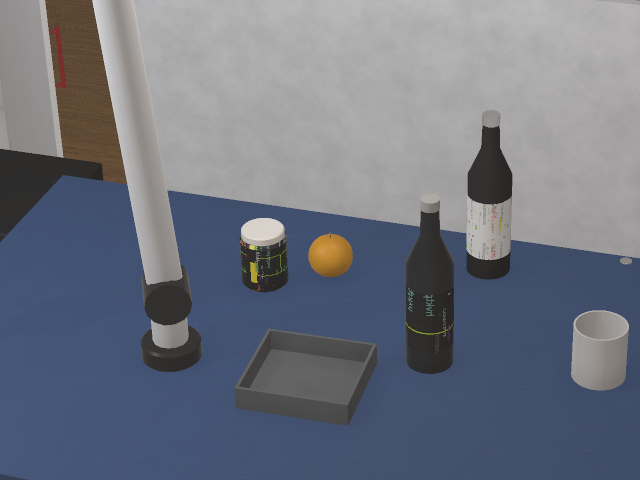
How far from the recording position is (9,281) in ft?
10.416

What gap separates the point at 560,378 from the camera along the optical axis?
287.6 centimetres

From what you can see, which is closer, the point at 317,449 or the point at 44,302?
the point at 317,449

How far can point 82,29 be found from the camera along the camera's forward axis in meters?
5.731

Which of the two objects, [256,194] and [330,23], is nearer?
[330,23]

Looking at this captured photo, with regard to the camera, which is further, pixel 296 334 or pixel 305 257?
pixel 305 257

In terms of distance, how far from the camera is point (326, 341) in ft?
9.599

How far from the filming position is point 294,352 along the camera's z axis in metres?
2.955

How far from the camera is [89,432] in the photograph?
2791 millimetres

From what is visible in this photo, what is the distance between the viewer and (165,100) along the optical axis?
3.752 m

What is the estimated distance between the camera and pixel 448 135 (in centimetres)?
357.5

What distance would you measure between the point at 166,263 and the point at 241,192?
3.216 feet

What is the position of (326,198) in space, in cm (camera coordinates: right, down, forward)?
(1.3, -8.6, 374.4)

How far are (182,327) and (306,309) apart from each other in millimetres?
254

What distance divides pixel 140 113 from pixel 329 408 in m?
0.535

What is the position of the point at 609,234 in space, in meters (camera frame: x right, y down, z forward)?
(0.570, -0.011, 3.569)

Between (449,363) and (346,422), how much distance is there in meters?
0.222
